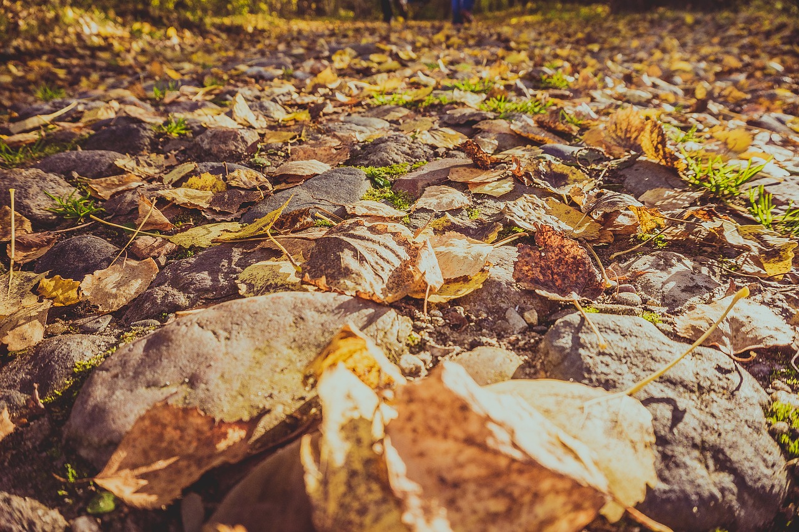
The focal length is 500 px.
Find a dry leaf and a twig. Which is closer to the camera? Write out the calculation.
Dry leaf: pixel (598, 431), depth ≈ 20.2 cm
Twig: pixel (12, 243), depth ≈ 33.3 cm
Comparison: 20.2 < 33.3
Closer: dry leaf
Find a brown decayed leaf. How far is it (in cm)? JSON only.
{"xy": [171, 454], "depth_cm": 20.3}
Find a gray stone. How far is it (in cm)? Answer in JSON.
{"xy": [225, 364], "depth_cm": 23.2}
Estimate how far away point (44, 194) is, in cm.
40.3
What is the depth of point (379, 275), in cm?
27.8
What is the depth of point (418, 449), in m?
0.172
